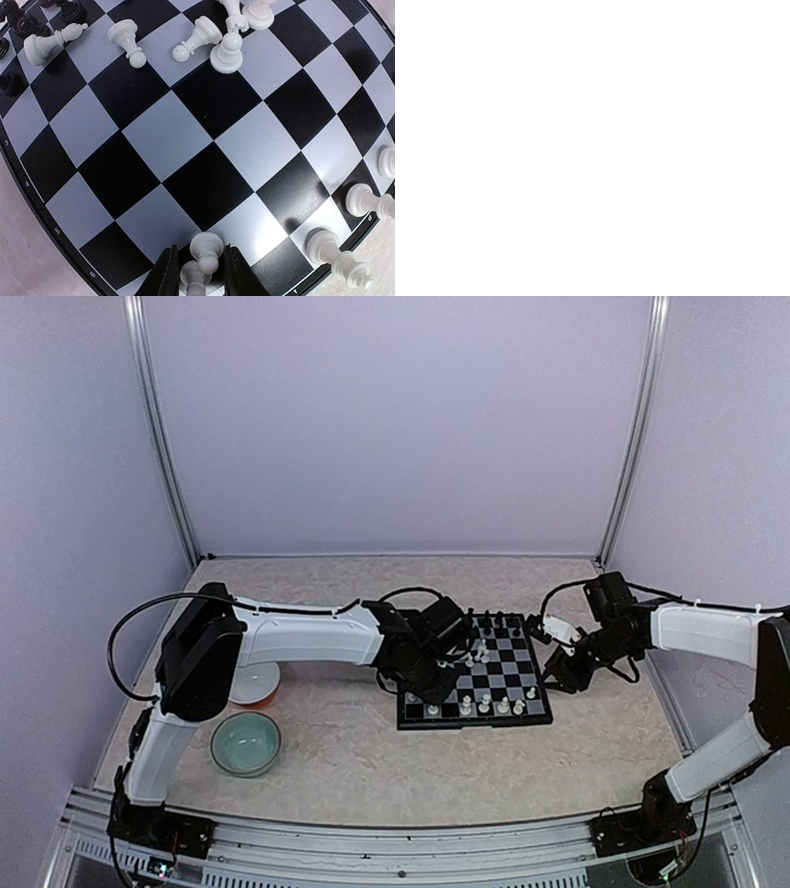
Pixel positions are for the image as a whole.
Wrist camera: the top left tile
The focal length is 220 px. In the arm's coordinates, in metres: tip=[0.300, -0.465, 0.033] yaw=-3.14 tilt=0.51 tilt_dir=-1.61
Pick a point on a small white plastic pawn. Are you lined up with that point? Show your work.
Small white plastic pawn: pixel (206, 247)
Where the gripper would land: (200, 256)
Gap right in the picture ~ 0.003 m
Gap up in the picture ~ 0.007 m
Picture right, in the arm's axes = (cos(yaw), sin(yaw)) = (cos(-3.14), sin(-3.14)) = (-1.000, -0.002)
Picture up, in the arm's axes = (-sin(yaw), cos(yaw)) = (0.002, -1.000)
Move = gap right * picture right + gap up * picture up = 0.003 * (-1.000, -0.002) + 0.007 * (0.002, -1.000) = (-0.003, -0.007) m
Target = tip + move = (0.300, -0.465) + (-0.003, -0.007) = (0.297, -0.472) m
Distance to move = sqrt((-0.003)**2 + (-0.007)**2) = 0.008 m
Lined up (within 0.02 m)? 0.008 < 0.02, so yes
